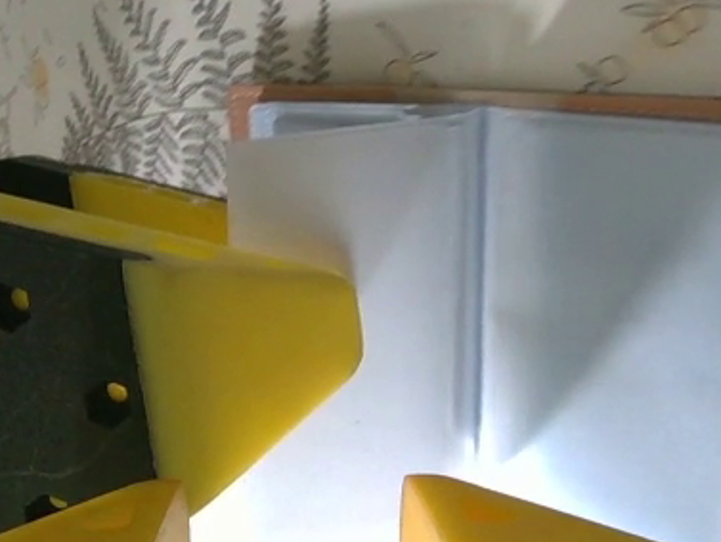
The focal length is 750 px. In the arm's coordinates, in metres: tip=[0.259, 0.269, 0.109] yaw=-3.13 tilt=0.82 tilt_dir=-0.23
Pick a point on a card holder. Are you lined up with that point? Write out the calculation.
Card holder: pixel (628, 288)
Going straight down, the gripper lands at: (595, 323)
Error right in the image ≈ 0.005 m
Error up in the image ≈ 0.009 m
Image right, in the arm's axes = (cos(yaw), sin(yaw)) = (cos(-3.13), sin(-3.13)) = (-1.000, -0.012)
Image up, in the arm's axes = (-sin(yaw), cos(yaw)) = (0.012, -1.000)
Move = error right · image right + error up · image up = 0.005 · (-1.000, -0.012) + 0.009 · (0.012, -1.000) = (-0.005, -0.009) m
Goal = tip + move = (0.259, 0.269) + (-0.005, -0.009) = (0.254, 0.260) m
Distance to move = √((-0.005)² + (-0.009)²) = 0.010 m
Lined up (within 0.02 m)? 0.010 < 0.02, so yes
